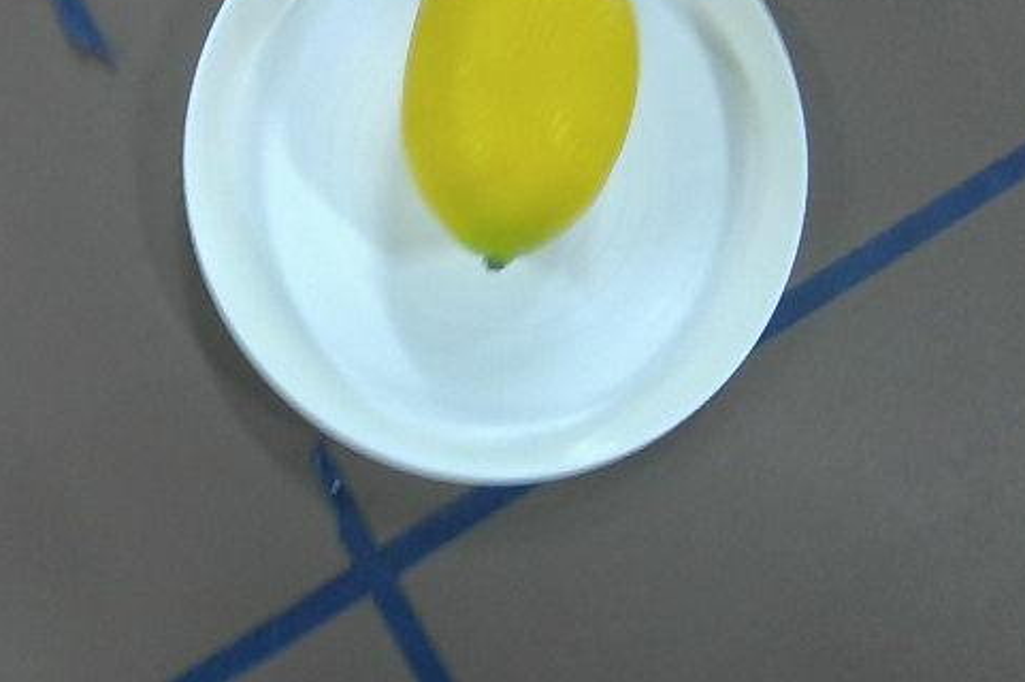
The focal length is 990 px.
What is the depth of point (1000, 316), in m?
0.32
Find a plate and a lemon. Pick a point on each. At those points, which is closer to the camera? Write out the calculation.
Plate: pixel (538, 369), depth: about 30.2 cm
Lemon: pixel (525, 52), depth: about 25.9 cm
Comparison: 25.9 < 30.2
Closer to the camera: lemon
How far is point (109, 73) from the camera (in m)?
0.31
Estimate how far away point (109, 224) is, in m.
0.30
